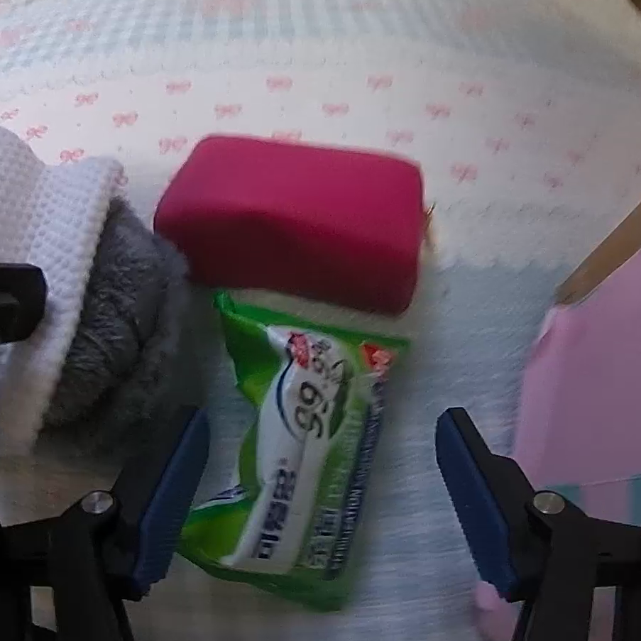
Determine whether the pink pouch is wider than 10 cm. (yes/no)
no
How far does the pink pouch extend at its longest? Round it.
close to 9 cm
